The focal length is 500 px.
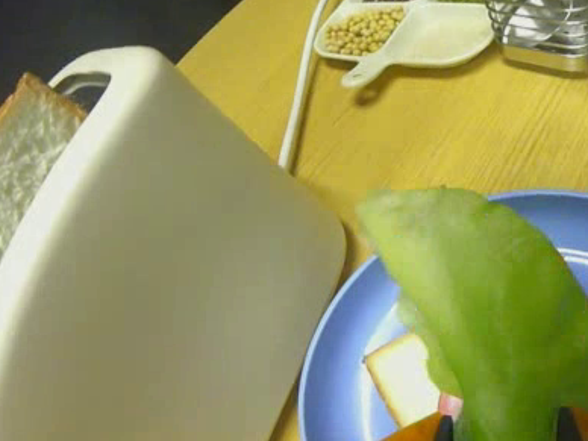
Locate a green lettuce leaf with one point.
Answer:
(496, 308)

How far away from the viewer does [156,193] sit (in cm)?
17.7

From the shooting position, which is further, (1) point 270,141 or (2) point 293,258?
(1) point 270,141

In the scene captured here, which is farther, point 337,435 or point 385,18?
point 385,18

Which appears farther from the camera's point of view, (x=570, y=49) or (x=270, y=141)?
(x=270, y=141)

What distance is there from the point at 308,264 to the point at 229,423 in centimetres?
10.0

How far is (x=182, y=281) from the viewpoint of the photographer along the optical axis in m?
0.195

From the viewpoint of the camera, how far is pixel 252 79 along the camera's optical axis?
0.446 metres

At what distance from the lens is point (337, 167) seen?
332mm

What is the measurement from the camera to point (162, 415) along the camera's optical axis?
0.196m

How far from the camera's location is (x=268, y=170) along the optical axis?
23.1 centimetres

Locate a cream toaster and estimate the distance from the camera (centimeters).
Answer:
[147, 308], 18.4 centimeters

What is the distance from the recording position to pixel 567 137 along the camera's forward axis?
0.251 m

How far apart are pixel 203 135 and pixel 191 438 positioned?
150 mm

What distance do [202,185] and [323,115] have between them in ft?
0.648

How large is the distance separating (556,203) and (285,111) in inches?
9.74

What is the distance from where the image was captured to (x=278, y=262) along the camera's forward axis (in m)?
0.235

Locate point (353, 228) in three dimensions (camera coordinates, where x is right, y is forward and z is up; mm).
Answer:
(36, 300, -5)

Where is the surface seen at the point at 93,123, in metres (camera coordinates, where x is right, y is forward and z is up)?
(-0.071, 0.156, 0.035)
